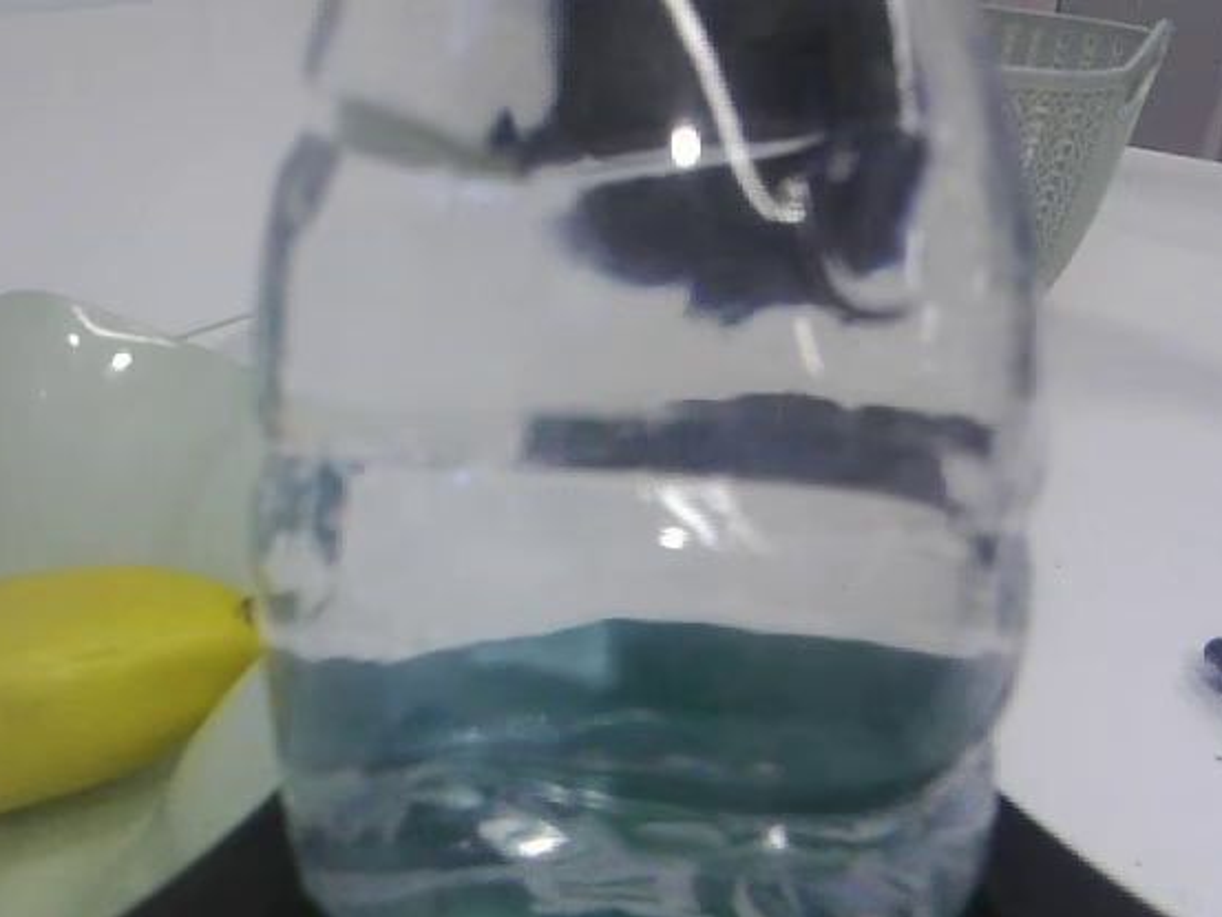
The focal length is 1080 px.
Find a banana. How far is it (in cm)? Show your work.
Position in the image: (49, 683)
Edges: (55, 573), (89, 784)
Size in the image = sqrt((89 - 55)^2 + (784 - 573)^2) = 214 px
Actual size: about 3.5 cm
Distance = focal length * actual size / size in the image = 1080 * 3.5 / 214 = 17.7 cm
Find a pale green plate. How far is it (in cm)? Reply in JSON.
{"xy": [74, 436], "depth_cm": 22.8}
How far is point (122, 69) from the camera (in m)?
0.66
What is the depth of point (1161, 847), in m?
0.20
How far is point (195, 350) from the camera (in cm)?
22.7
